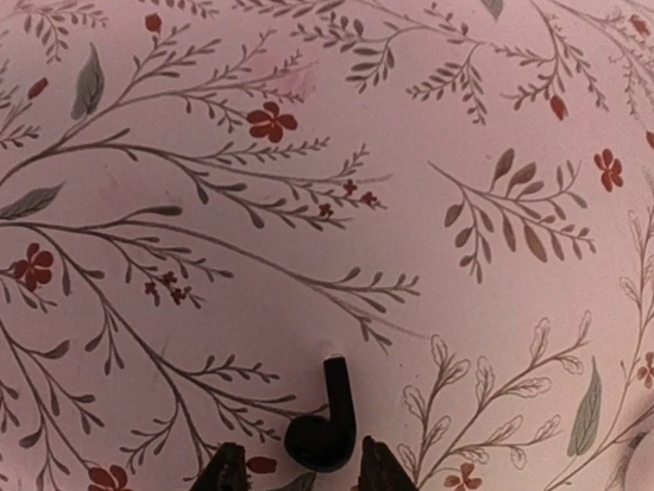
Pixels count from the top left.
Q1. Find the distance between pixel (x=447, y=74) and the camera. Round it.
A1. Approximately 13 cm

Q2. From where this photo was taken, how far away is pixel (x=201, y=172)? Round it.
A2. Approximately 12 cm

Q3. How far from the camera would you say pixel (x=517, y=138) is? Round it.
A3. Approximately 13 cm

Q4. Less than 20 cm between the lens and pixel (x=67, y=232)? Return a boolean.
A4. True

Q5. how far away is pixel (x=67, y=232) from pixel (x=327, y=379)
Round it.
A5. Approximately 9 cm

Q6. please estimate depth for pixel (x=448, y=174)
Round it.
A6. Approximately 12 cm

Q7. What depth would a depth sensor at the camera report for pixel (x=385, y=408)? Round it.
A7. Approximately 11 cm

